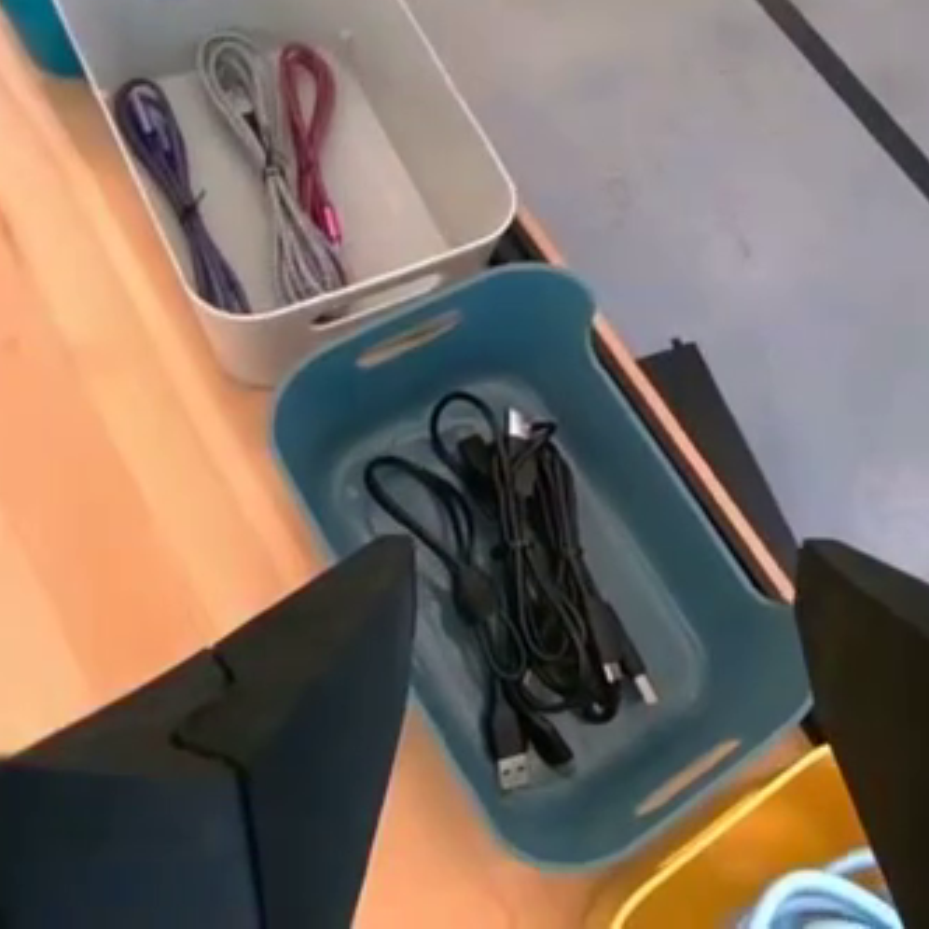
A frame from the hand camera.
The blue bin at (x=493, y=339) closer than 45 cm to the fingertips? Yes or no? yes
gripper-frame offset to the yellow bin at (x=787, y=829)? 9.1 cm to the right; 22.2 cm down; 18.3 cm forward
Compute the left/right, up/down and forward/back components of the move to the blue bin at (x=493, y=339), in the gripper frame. 2.7 cm to the left; 5.0 cm down; 28.6 cm forward
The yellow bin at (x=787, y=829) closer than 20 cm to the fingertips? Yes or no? no
